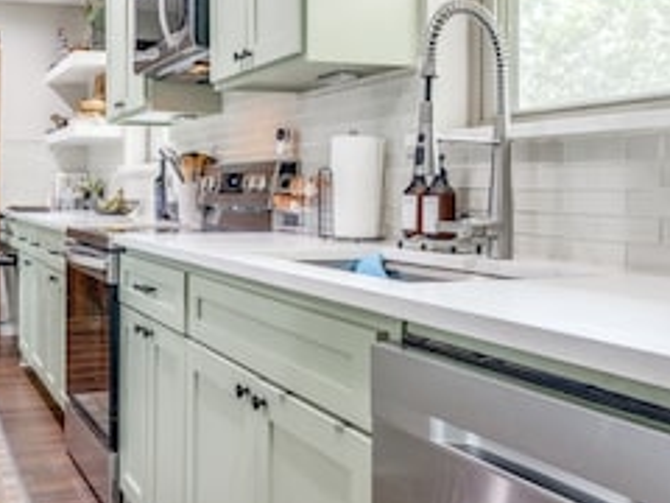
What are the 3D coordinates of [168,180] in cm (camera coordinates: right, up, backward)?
(-81, 35, -416)

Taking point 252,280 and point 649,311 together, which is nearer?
point 649,311

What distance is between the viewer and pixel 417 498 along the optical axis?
1.21 m

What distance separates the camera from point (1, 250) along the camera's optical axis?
5428 mm

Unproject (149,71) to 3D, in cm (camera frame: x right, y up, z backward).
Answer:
(-76, 74, -346)

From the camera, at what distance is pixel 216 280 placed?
1.89 metres

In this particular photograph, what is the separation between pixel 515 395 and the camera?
1047mm

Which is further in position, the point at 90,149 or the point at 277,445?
the point at 90,149

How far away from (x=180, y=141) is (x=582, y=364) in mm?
3452

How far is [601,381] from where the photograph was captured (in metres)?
0.97

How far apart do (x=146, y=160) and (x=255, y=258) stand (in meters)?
3.33

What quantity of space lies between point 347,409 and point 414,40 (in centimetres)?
131

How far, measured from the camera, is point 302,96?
302 centimetres

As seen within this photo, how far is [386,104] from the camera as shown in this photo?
8.41 feet

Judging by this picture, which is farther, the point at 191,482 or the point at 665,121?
the point at 191,482

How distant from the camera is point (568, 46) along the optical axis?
211cm

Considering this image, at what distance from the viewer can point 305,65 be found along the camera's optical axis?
2442 mm

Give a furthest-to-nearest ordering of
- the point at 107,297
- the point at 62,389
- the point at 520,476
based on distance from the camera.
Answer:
the point at 62,389 → the point at 107,297 → the point at 520,476

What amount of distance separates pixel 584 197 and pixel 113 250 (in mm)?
1409

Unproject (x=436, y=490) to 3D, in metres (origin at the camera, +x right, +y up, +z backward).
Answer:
(0.12, -0.30, -1.18)

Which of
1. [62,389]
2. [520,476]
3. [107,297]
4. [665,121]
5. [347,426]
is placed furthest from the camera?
[62,389]

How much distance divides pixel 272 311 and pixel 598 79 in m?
0.93

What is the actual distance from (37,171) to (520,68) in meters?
4.56
